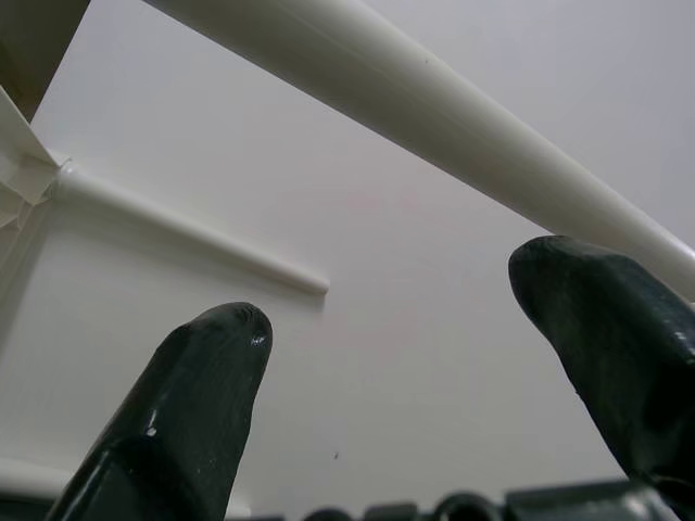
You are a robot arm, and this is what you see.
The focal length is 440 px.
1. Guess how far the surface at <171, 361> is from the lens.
about 0.07 m
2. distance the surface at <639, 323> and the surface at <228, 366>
about 0.06 m
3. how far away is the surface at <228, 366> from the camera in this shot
about 0.08 m
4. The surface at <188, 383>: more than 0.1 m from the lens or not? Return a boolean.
false
